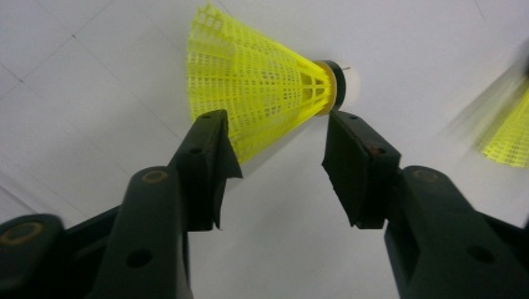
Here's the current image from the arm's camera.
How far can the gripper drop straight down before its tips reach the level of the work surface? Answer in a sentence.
I'd estimate 1.5 in.
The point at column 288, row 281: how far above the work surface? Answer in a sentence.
It's 0.0 in up.
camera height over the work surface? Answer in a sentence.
It's 5.6 in up.
